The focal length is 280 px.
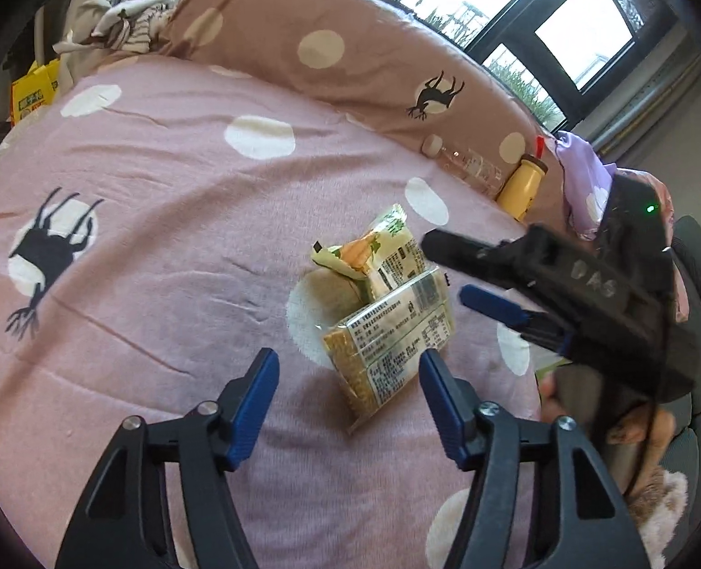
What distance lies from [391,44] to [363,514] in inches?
20.84

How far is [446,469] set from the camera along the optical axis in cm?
14.7

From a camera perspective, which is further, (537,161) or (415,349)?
(537,161)

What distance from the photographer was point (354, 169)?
0.846 feet

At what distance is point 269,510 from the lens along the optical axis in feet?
0.31

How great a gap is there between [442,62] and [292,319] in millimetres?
458

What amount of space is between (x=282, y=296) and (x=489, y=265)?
11.2 centimetres

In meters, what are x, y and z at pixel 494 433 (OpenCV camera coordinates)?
(0.040, 0.042, 0.062)

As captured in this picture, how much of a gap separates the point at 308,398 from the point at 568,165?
0.68 metres

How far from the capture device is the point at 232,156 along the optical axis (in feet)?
0.61

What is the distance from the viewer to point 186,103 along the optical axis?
0.19 meters

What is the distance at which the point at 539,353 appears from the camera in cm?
27.4

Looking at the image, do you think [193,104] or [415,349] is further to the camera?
[193,104]

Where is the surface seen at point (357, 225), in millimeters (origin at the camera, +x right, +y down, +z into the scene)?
(5, -47, 221)

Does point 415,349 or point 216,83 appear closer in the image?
point 415,349

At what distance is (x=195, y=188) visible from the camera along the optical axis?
154mm

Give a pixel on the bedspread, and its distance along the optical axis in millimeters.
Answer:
(170, 213), 139 millimeters

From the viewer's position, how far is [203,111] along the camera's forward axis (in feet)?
0.64
